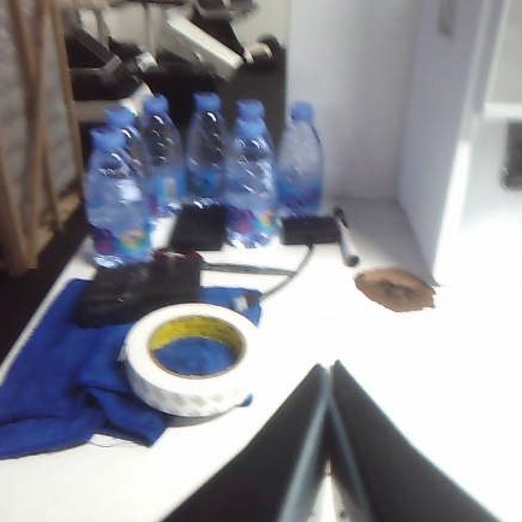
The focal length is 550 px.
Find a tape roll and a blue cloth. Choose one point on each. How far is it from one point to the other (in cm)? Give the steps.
Tape roll: pixel (183, 394), depth ≈ 44.1 cm
Blue cloth: pixel (65, 393), depth ≈ 47.8 cm
Offset in the image plane ≈ 11.2 cm
Depth offset = 47.8 - 44.1 = 3.7 cm
Distance = √(offset in the image plane² + depth offset²) = √(11.2² + 3.7²) = 11.8 cm
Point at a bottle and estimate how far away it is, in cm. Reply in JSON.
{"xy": [116, 201], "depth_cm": 63.0}
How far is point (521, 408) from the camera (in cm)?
50.1
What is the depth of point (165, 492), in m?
0.42
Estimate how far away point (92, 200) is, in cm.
63.0
